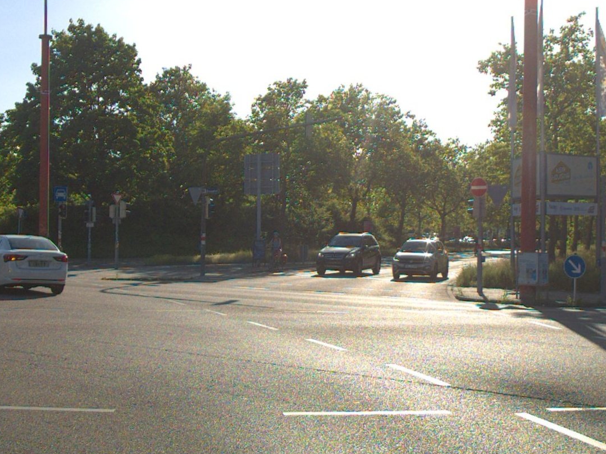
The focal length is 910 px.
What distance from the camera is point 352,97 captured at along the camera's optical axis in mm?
73814

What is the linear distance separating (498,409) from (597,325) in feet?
30.0

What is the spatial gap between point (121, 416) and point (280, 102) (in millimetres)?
53429

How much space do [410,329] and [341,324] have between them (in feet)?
3.85

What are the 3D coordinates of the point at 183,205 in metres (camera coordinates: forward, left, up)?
(64.59, 8.54, 1.50)

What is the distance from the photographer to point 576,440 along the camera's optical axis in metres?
6.70

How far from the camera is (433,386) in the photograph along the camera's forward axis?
8816mm

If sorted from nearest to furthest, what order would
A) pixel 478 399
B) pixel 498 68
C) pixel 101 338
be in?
pixel 478 399
pixel 101 338
pixel 498 68

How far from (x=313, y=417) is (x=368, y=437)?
2.82 ft

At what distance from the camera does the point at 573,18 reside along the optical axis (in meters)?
39.0

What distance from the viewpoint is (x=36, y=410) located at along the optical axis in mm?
7344

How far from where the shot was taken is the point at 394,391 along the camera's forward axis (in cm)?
832

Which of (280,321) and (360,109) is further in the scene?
(360,109)

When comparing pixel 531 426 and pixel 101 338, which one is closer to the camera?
pixel 531 426

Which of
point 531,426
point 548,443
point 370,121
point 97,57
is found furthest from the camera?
point 370,121

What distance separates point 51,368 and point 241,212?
61.8 metres

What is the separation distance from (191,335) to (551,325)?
21.9 ft

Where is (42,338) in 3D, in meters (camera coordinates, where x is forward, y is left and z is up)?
(12.13, 3.51, -1.44)

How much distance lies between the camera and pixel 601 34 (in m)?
35.2

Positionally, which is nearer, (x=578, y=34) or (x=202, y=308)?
(x=202, y=308)

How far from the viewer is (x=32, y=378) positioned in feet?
29.0

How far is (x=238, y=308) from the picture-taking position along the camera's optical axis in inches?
721

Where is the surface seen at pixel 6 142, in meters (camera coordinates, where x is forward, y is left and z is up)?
(59.22, 19.55, 5.32)
